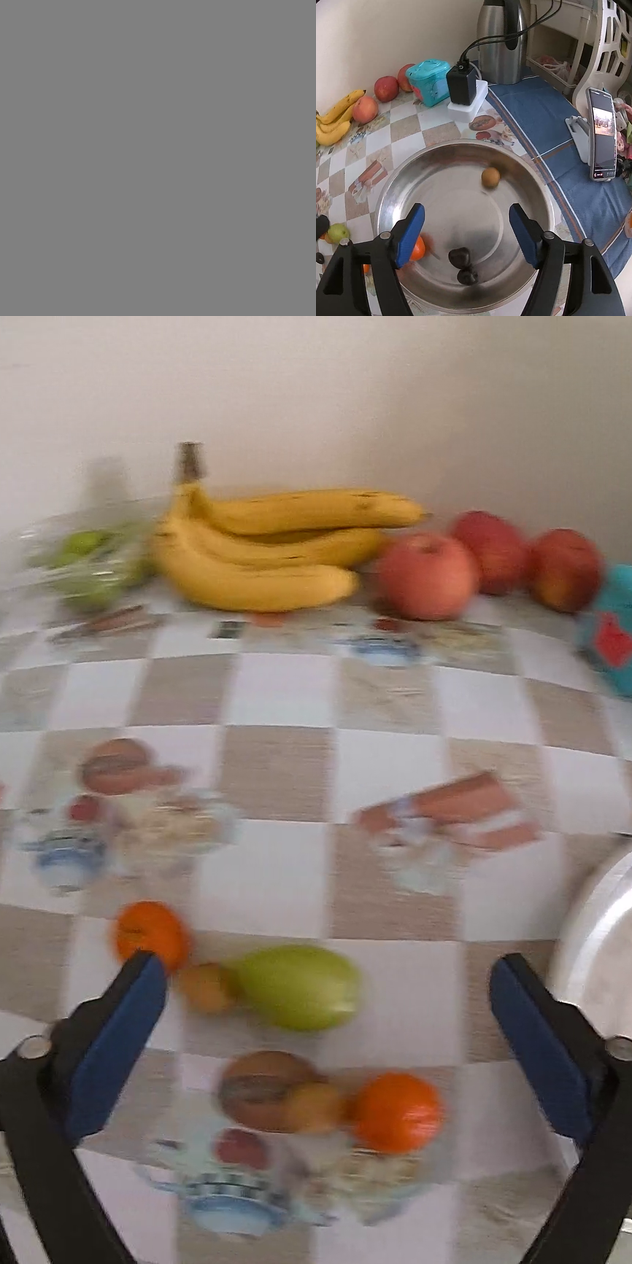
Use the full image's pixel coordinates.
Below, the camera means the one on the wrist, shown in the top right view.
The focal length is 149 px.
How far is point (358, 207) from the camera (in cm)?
21.4
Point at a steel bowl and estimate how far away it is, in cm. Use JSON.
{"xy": [389, 194], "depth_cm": 19.3}
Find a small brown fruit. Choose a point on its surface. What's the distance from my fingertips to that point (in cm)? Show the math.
Where the fingertips would meet: pixel (467, 208), depth ≈ 12.9 cm
Small brown fruit: pixel (490, 177), depth ≈ 20.1 cm
Forward = object depth - fingertip depth = 20.1 - 12.9 = 7.2 cm
Right of the fingertips ≈ 3.2 cm
Down from the fingertips ≈ -2.2 cm
Total distance = √(forward² + right² + down²) = √(7.2² + 3.2² + (-2.2)²) = 8.2 cm
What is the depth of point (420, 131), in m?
0.275
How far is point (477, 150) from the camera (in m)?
0.214
